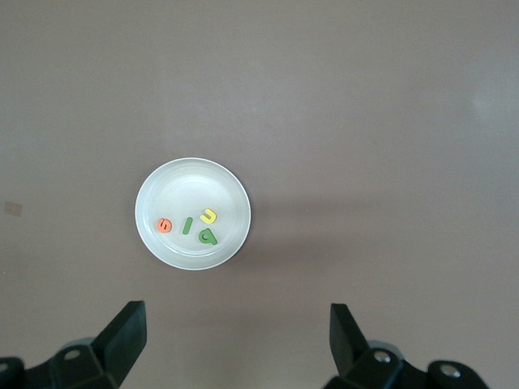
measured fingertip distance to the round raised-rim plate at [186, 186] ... 41.6 cm
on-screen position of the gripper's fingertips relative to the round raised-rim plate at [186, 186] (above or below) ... below
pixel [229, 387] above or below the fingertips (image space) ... below
